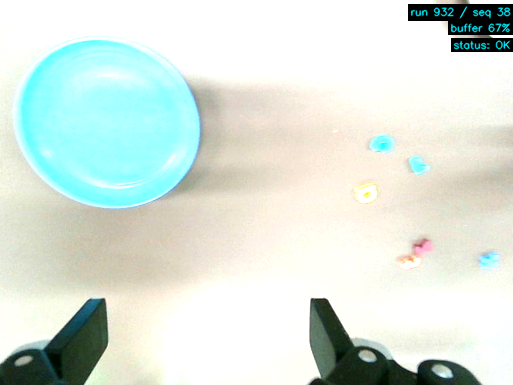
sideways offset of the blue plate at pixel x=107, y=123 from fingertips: 5 inches to the left
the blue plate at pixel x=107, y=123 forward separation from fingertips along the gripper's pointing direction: 10 inches
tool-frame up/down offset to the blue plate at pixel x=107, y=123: 4 inches up
